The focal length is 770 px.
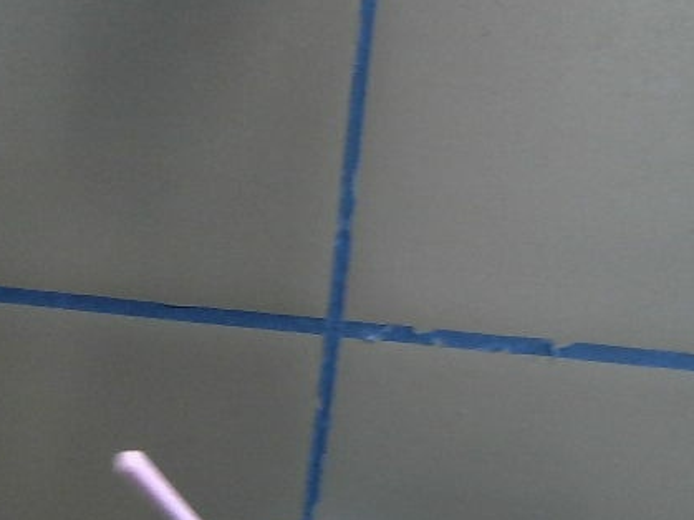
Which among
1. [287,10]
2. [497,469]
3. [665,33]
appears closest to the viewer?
[497,469]

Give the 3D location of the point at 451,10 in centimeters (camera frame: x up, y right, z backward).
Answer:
(15.4, 6.5, -47.4)

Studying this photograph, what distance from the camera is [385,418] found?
1.441 ft

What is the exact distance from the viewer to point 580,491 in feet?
1.380

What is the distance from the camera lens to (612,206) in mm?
443

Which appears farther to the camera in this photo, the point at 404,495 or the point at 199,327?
the point at 199,327

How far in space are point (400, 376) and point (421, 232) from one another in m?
0.086

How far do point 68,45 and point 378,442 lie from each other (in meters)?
0.318

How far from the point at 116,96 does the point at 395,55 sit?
0.580ft

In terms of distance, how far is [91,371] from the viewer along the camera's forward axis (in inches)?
18.26

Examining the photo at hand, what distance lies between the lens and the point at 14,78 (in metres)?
0.500

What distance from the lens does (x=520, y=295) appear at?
0.441 meters

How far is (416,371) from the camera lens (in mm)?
441

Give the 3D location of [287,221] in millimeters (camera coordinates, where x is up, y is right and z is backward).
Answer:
(23, -36, -464)

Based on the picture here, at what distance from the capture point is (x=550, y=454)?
42.6 centimetres

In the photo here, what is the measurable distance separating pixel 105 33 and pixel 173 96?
0.063 m

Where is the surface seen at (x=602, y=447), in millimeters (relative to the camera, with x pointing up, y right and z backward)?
(-105, 143, -422)

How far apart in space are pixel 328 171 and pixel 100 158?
14.4cm

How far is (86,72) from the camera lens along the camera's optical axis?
1.625 ft

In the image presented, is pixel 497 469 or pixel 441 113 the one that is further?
pixel 441 113

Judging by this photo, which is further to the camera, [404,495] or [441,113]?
[441,113]

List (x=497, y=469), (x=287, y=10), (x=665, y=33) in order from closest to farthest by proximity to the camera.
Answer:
1. (x=497, y=469)
2. (x=665, y=33)
3. (x=287, y=10)
